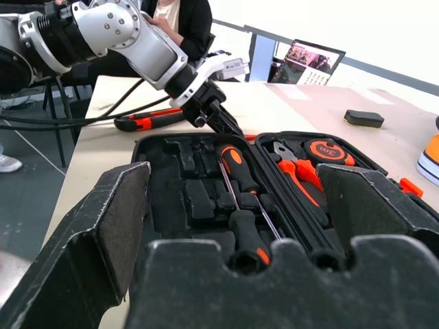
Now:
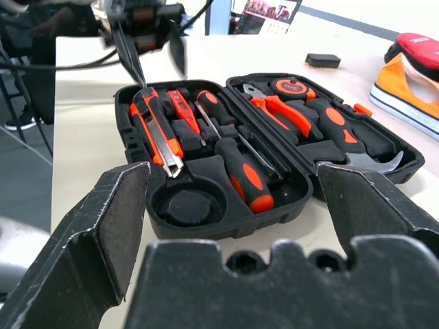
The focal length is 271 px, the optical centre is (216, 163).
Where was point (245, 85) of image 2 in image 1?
[276, 143]
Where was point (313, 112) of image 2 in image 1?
hidden
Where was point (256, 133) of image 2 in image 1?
[279, 207]
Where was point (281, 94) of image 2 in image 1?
[315, 158]
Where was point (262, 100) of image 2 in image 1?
[292, 164]
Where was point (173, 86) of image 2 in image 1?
[198, 138]
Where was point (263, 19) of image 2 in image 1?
[304, 67]
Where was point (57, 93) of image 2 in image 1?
[82, 133]
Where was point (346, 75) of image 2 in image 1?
[390, 137]
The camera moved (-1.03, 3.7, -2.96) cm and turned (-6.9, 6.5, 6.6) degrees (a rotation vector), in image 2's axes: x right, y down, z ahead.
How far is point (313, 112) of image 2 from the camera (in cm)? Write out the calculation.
In image 1: hidden, so can't triangulate
Depth by eye ≈ 34.4 cm
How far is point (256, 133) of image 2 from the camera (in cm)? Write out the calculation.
In image 1: (279, 207)
Lens distortion: small
With the camera's turn undone = (279, 207) rotated by (6.9, -6.5, -6.6) degrees = (249, 168)
Parallax in y = 168 − 133 = 35 px
Pixels from centre = 168 − 163 = 5 px
Depth = (focal length × move down − pixels from centre × move ahead) ÷ parallax = (271 × 3.7 − 5 × (-2.96)) ÷ 35 = (1002.7 − (-14.8)) ÷ 35 = 1017.5 ÷ 35 = 29.1 cm
